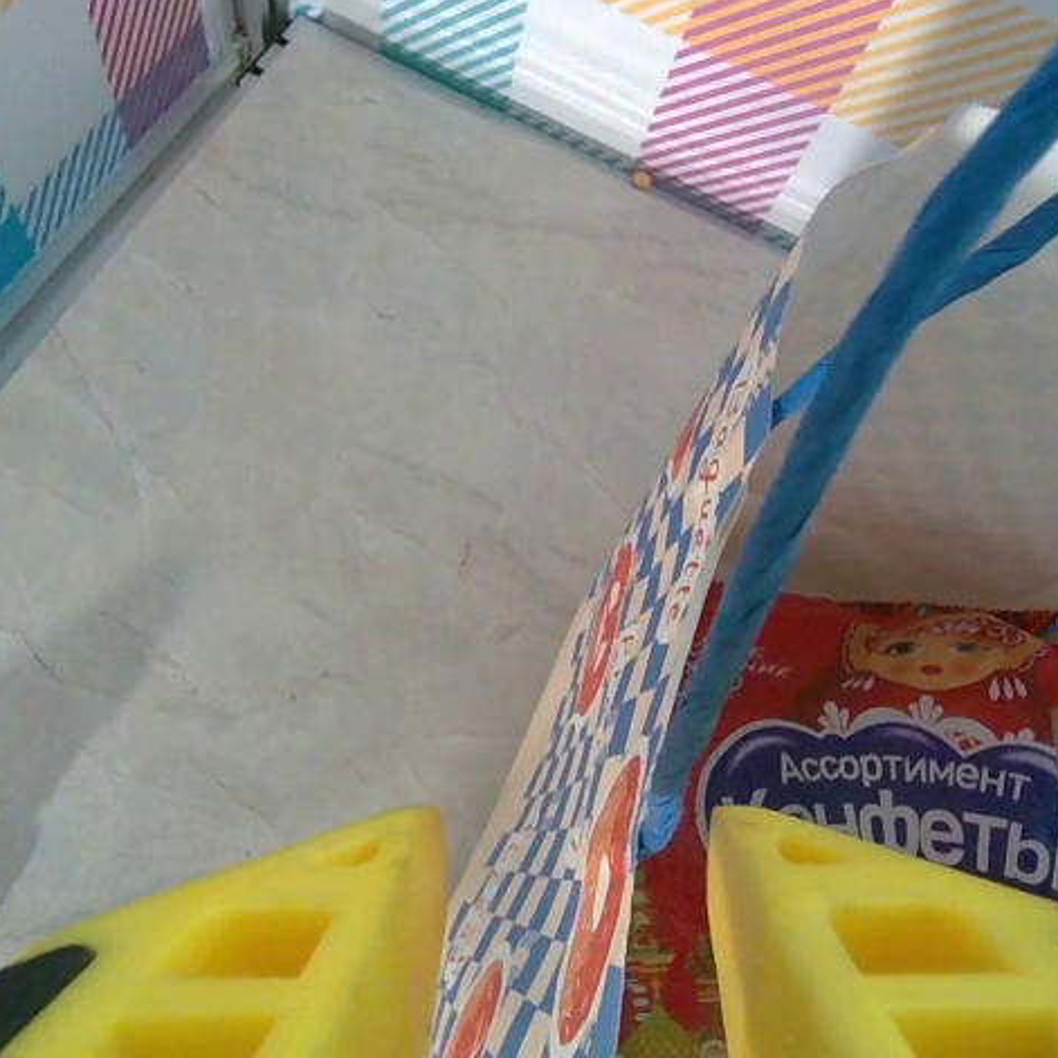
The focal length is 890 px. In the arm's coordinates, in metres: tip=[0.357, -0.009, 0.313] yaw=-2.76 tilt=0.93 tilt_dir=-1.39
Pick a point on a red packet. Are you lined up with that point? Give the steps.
Red packet: pixel (922, 755)
Spot straight below the gripper: (392, 922)
Error right in the image: about 0.153 m
Error up in the image: about 0.044 m
Image right, in the arm's axes = (cos(yaw), sin(yaw)) = (cos(-2.76), sin(-2.76)) = (-0.928, -0.372)
Image up, in the arm's axes = (-sin(yaw), cos(yaw)) = (0.372, -0.928)
Move = error right * image right + error up * image up = 0.153 * (-0.928, -0.372) + 0.044 * (0.372, -0.928) = (-0.126, -0.098) m
Goal = tip + move = (0.357, -0.009) + (-0.126, -0.098) = (0.231, -0.107) m
Distance to move = sqrt((-0.126)^2 + (-0.098)^2) = 0.160 m
Lined up (within 0.02 m)? 0.160 >= 0.02, so no
